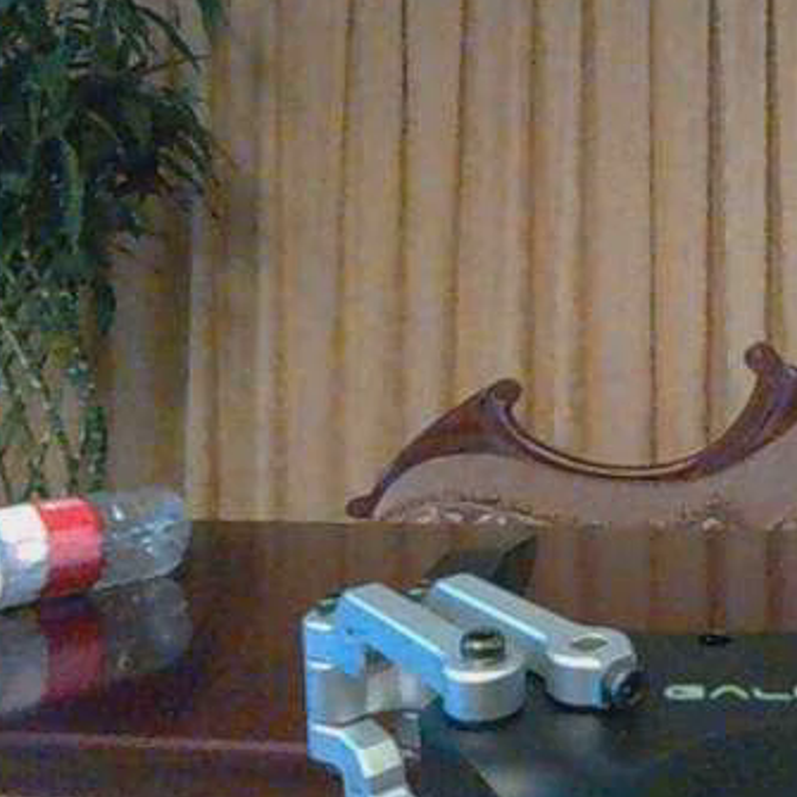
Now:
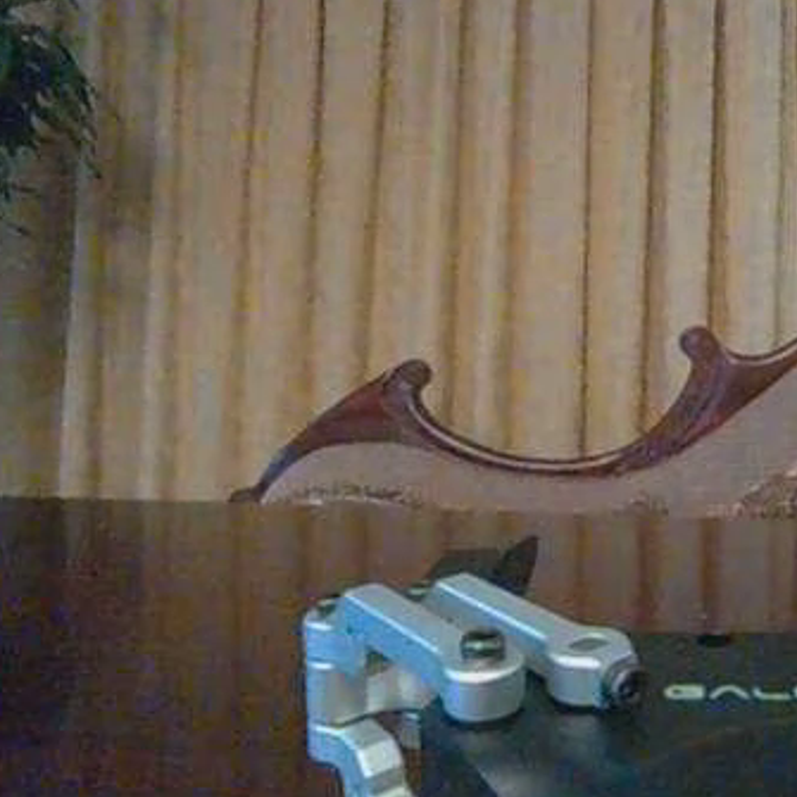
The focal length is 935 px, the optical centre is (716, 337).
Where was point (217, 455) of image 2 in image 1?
[323, 465]
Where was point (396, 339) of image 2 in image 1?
[480, 355]
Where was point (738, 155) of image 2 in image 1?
[791, 178]
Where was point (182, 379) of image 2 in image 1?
[289, 396]
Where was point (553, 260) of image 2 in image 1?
[622, 279]
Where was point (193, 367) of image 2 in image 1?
[299, 385]
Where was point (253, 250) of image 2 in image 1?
[349, 277]
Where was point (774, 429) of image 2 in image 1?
out of view
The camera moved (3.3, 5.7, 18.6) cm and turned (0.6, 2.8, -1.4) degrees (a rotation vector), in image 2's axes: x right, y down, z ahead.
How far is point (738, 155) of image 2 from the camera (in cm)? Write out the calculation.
Match in image 1: (791, 178)
Lens distortion: small
With the camera's turn undone = (791, 178) rotated by (-0.6, -2.8, 1.4) degrees = (749, 190)
Disparity in y = 190 − 155 = 35 px
Pixels from centre = 190 − 337 = -147 px
Depth = (focal length × move down − pixels from centre × move ahead) / disparity = (935 × 5.7 − (-147) × 18.6) / 35 = (5329.5 − (-2734.2)) / 35 = 8063.7 / 35 = 230.4 cm
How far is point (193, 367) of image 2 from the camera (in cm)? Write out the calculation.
Match in image 1: (299, 385)
Lens distortion: small
With the camera's turn undone = (299, 385) rotated by (-0.6, -2.8, 1.4) degrees = (242, 385)
Disparity in x = 242 − 193 = 49 px
Pixels from centre = 242 − 716 = -474 px
Depth = (focal length × move right − pixels from centre × move ahead) / disparity = (935 × 3.3 − (-474) × 18.6) / 49 = (3085.5 − (-8816.4)) / 49 = 11901.9 / 49 = 242.9 cm
